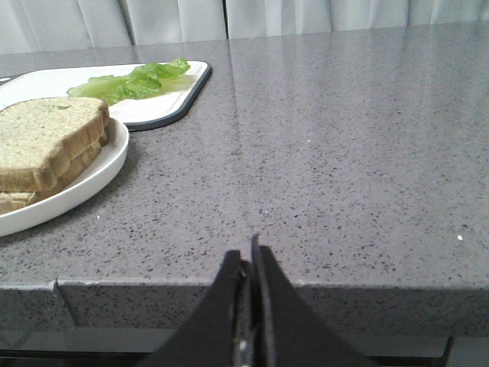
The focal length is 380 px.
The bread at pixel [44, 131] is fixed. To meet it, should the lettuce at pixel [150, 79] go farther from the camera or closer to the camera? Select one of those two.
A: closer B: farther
A: closer
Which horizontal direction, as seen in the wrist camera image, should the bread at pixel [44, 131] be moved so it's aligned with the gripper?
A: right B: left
A: right
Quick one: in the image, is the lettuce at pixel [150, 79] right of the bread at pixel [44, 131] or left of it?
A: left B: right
B: right
